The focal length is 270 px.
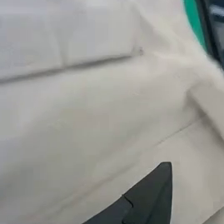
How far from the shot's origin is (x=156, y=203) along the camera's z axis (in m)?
0.07

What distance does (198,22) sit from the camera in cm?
27.0

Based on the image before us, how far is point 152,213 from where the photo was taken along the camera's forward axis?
65mm

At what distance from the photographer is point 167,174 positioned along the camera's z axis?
89 millimetres

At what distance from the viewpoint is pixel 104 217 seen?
0.06 meters

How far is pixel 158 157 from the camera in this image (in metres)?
0.16

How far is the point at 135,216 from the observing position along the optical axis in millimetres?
62
